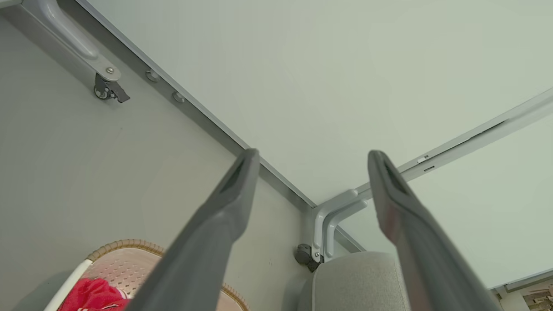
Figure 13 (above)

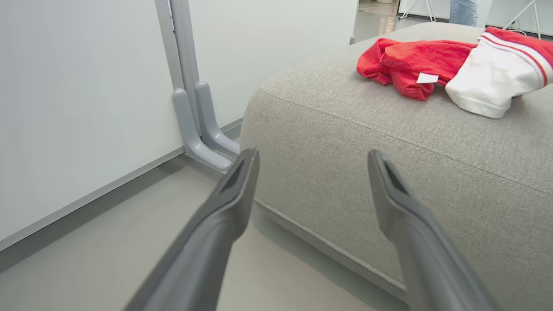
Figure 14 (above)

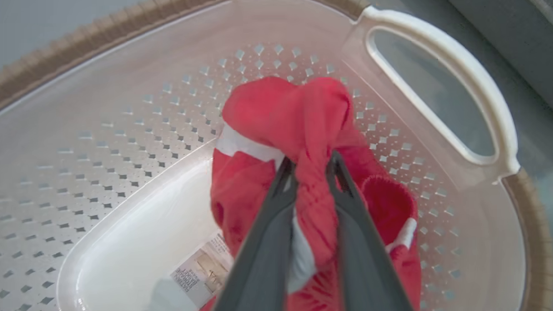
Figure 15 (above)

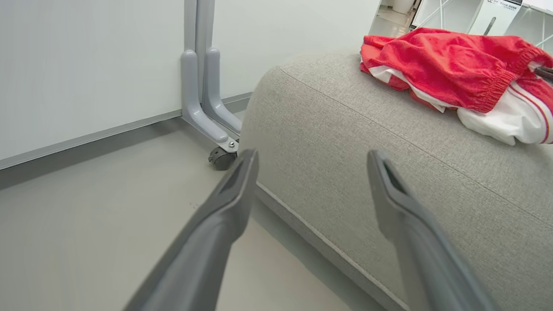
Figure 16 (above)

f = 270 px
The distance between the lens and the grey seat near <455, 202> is 29.8 cm.
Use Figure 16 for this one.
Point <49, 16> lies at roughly 44.4 cm from the camera.
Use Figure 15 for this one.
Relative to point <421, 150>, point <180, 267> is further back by 7.7 cm.
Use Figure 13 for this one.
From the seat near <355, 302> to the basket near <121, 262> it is 46.2 cm.
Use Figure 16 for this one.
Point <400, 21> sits 365.1 cm from the camera.
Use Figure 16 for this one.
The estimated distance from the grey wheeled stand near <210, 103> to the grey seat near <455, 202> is 63.7 cm.
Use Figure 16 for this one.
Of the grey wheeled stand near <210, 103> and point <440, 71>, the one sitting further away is the grey wheeled stand near <210, 103>.
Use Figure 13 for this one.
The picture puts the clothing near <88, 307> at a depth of 39.4 cm.
